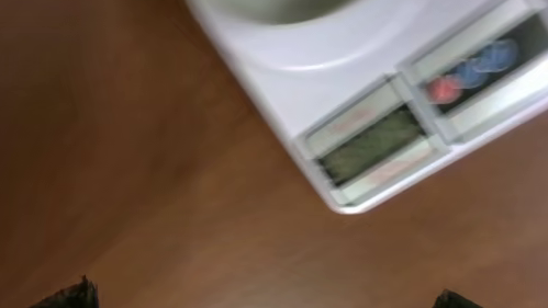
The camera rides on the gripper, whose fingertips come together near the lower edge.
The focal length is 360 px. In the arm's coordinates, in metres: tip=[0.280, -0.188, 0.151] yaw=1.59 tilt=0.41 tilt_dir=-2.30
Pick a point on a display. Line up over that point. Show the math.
Display: pixel (395, 130)
Going straight down, the gripper lands at: (336, 195)
Gap right in the picture: about 0.034 m
Gap up in the picture: about 0.042 m
Picture right, in the arm's axes = (cos(yaw), sin(yaw)) = (cos(1.59), sin(1.59)) = (-0.019, 1.000)
Picture up, in the arm's axes = (-sin(yaw), cos(yaw)) = (-1.000, -0.019)
Move = gap right * picture right + gap up * picture up = 0.034 * (-0.019, 1.000) + 0.042 * (-1.000, -0.019) = (-0.043, 0.033) m
Target = tip + move = (0.280, -0.188) + (-0.043, 0.033) = (0.237, -0.155) m
Distance to move = sqrt((-0.043)^2 + 0.033^2) = 0.054 m
Lined up to begin with (within 0.02 m)? 0.054 >= 0.02, so no
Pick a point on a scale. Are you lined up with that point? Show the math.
Scale: pixel (393, 71)
Going straight down, the gripper lands at: (336, 195)
Gap right in the picture: about 0.030 m
Gap up in the picture: about 0.075 m
Picture right, in the arm's axes = (cos(yaw), sin(yaw)) = (cos(1.59), sin(1.59)) = (-0.019, 1.000)
Picture up, in the arm's axes = (-sin(yaw), cos(yaw)) = (-1.000, -0.019)
Move = gap right * picture right + gap up * picture up = 0.030 * (-0.019, 1.000) + 0.075 * (-1.000, -0.019) = (-0.076, 0.029) m
Target = tip + move = (0.280, -0.188) + (-0.076, 0.029) = (0.204, -0.159) m
Distance to move = sqrt((-0.076)^2 + 0.029^2) = 0.081 m
Lined up (within 0.02 m)? 0.081 >= 0.02, so no
